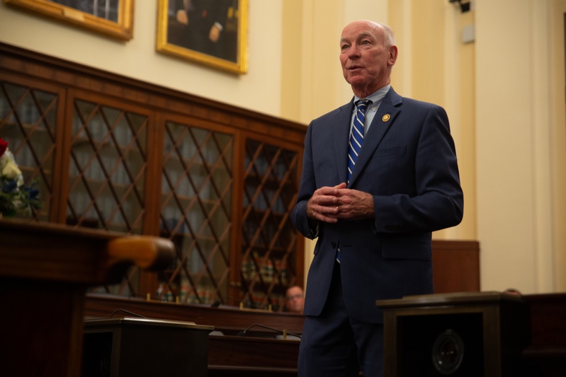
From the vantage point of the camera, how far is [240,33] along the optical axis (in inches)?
314

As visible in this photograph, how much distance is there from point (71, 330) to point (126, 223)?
5.10m

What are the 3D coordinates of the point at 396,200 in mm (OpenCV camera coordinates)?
(314, 33, 2154)

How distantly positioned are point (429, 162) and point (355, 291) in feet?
1.41

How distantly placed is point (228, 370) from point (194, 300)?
9.61ft

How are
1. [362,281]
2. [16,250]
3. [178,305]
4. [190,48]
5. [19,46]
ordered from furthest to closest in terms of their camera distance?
[190,48]
[19,46]
[178,305]
[362,281]
[16,250]

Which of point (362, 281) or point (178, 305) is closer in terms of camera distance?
point (362, 281)

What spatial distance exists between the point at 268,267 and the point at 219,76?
77.4 inches

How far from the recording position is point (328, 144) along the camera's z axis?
2.40m

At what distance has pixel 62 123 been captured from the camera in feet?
20.0

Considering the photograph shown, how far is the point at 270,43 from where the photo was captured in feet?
27.4

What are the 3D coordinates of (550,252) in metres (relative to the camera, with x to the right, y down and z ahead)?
(2.46, 0.59, 7.14)

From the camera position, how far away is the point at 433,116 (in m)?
2.27

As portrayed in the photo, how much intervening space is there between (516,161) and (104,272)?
21.5 ft

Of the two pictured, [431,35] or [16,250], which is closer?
[16,250]

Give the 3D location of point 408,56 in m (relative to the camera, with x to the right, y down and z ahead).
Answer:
(1.35, -1.42, 8.40)

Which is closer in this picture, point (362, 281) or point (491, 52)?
point (362, 281)

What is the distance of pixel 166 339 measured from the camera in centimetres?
289

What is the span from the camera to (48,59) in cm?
604

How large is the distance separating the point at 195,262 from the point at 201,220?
38cm

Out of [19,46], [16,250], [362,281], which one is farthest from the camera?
[19,46]

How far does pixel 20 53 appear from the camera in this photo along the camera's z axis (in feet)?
19.3

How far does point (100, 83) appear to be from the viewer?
251 inches
